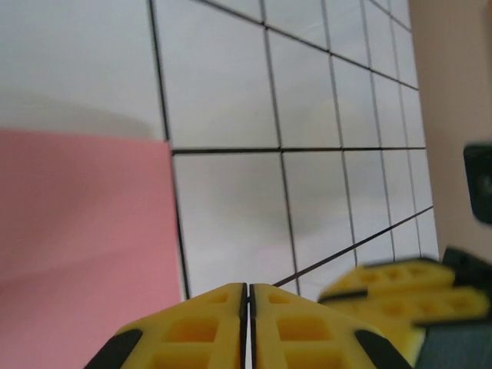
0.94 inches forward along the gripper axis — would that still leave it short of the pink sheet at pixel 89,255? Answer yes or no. yes
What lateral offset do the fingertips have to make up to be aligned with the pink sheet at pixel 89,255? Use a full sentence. For the fingers to line up with the pink sheet at pixel 89,255, the hand should shift 3 inches to the left.
